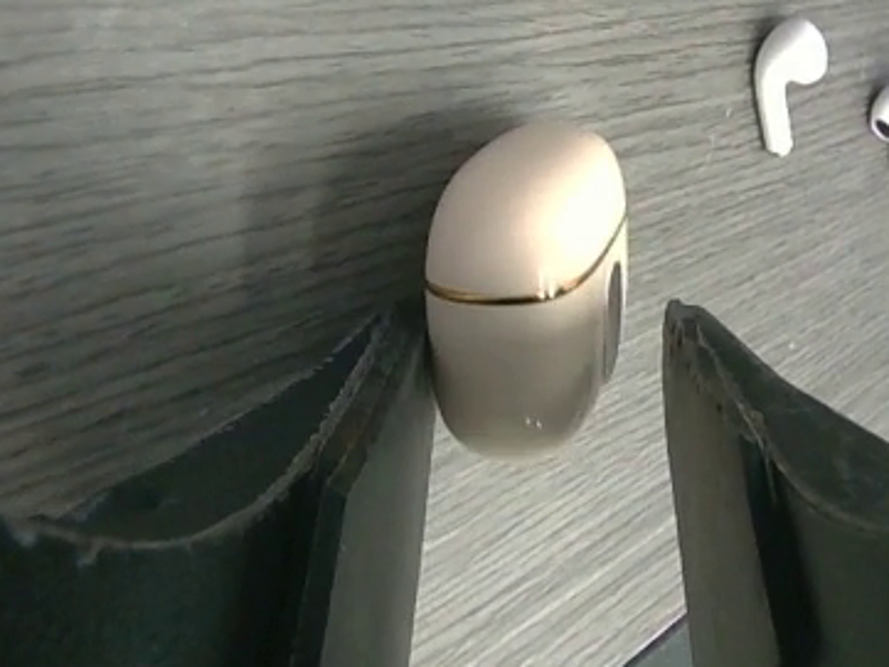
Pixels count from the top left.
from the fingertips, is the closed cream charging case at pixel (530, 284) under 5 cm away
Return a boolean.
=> True
